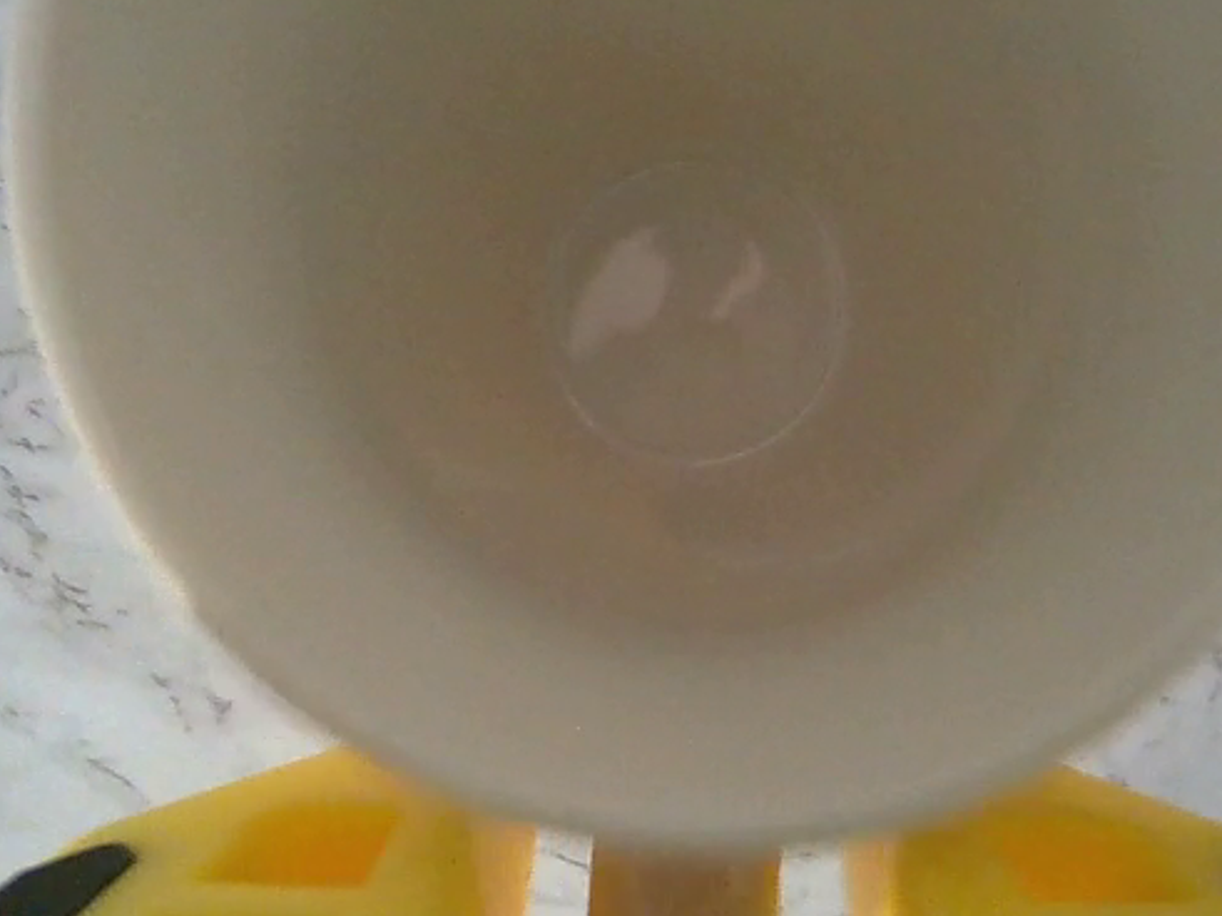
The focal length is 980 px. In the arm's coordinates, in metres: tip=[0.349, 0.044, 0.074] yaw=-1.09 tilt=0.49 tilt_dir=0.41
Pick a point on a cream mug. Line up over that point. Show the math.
Cream mug: pixel (698, 334)
Spot straight below the gripper: (690, 757)
Gap right in the image: about 0.003 m
Gap up in the image: about 0.046 m
Image right, in the arm's axes = (cos(yaw), sin(yaw)) = (cos(-1.09), sin(-1.09)) = (0.462, -0.887)
Image up, in the arm's axes = (-sin(yaw), cos(yaw)) = (0.887, 0.462)
Move = gap right * image right + gap up * image up = 0.003 * (0.462, -0.887) + 0.046 * (0.887, 0.462) = (0.042, 0.019) m
Goal = tip + move = (0.349, 0.044) + (0.042, 0.019) = (0.391, 0.063) m
Distance to move = sqrt(0.042^2 + 0.019^2) = 0.046 m
Lined up before moving (within 0.02 m)? 0.046 >= 0.02, so no
